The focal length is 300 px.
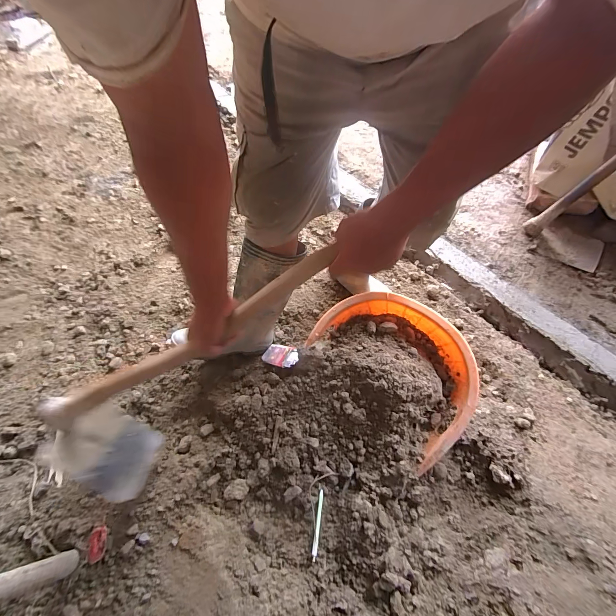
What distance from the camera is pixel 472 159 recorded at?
0.32 m

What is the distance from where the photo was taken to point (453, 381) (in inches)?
31.33

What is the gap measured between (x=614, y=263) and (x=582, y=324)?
29.0cm

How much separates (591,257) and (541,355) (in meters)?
0.48

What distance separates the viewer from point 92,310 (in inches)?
37.83

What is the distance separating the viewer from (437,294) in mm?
1010

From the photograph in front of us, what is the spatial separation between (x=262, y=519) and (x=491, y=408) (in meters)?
0.67

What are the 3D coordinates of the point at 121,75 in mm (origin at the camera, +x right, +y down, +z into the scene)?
(-133, -166, 217)

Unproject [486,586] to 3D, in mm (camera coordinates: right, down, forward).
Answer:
(379, 590, 645)

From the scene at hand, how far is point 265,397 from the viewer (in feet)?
2.62

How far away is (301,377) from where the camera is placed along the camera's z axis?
80.4 cm

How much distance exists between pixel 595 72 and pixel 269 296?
409 mm

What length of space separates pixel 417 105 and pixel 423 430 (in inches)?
28.08

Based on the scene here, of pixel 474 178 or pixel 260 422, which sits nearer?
pixel 474 178

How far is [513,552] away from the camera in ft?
2.16

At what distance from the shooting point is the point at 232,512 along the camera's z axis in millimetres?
747

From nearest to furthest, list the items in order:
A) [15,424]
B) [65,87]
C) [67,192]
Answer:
[15,424]
[67,192]
[65,87]

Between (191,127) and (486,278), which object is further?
(486,278)

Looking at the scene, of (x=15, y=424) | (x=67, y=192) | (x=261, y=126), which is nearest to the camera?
(x=261, y=126)

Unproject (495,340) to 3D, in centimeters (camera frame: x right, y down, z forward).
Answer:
(57.8, 9.9, 93.6)

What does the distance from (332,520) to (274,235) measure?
67.4 cm

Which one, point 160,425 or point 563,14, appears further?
point 160,425

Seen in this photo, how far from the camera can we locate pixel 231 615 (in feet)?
2.06
